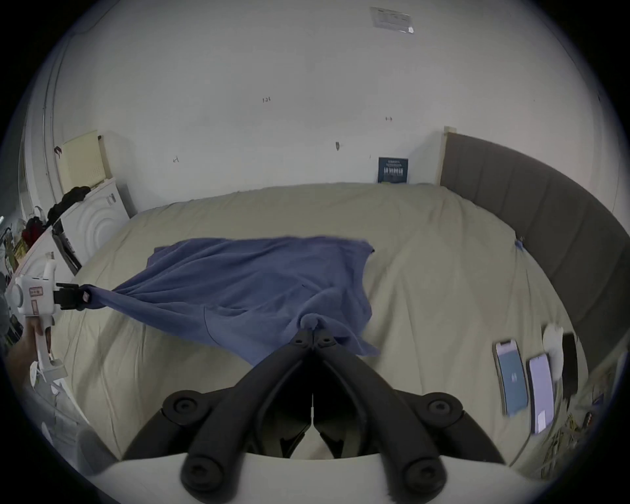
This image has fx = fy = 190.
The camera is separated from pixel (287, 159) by 36 inches.
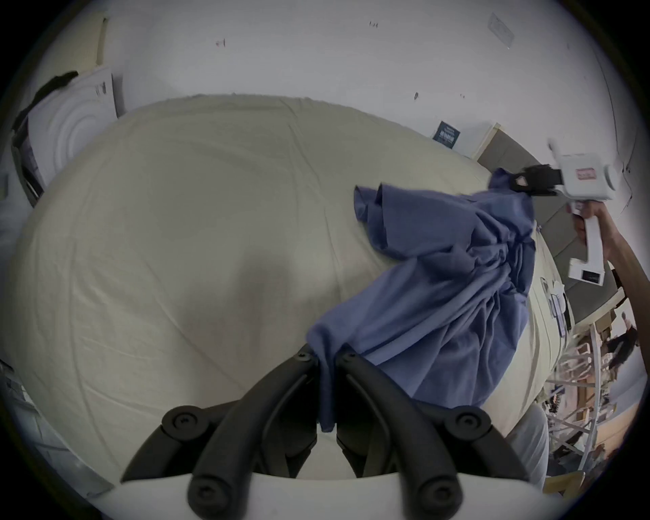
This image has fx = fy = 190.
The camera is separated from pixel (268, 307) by 7 inches.
